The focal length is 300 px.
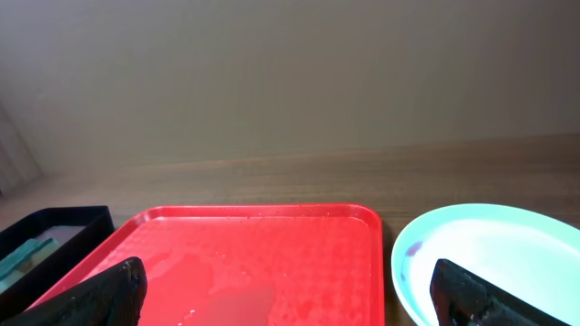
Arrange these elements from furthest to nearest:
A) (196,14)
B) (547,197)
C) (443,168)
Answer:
1. (196,14)
2. (443,168)
3. (547,197)

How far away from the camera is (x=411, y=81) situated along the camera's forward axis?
1.747 ft

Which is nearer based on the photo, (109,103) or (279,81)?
(279,81)

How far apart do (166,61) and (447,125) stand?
0.580 metres

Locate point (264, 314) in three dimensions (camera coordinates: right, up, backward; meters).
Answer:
(-0.026, -0.153, -0.299)

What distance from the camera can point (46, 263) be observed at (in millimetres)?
389

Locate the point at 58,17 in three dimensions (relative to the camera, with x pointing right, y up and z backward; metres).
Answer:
(-0.504, 0.316, -0.638)

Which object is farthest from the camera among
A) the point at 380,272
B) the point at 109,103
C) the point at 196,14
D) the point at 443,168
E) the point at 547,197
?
the point at 109,103

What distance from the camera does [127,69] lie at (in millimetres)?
657

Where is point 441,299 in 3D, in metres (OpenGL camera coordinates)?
(0.046, -0.041, -0.089)

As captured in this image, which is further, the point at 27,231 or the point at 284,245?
the point at 27,231

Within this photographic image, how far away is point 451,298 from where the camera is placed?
0.274 ft

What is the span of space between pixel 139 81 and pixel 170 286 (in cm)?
49.1

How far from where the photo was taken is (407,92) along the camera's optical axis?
1.781ft

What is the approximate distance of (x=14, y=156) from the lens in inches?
32.88

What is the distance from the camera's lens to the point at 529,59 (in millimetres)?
477

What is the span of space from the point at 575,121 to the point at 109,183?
0.951 meters

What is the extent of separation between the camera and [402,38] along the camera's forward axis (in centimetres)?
50.4

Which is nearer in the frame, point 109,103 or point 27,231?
point 27,231

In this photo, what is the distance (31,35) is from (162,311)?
2.401 ft

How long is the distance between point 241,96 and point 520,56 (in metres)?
0.498

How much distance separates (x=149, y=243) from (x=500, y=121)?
0.626 meters

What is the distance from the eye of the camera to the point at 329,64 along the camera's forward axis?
1.810 feet
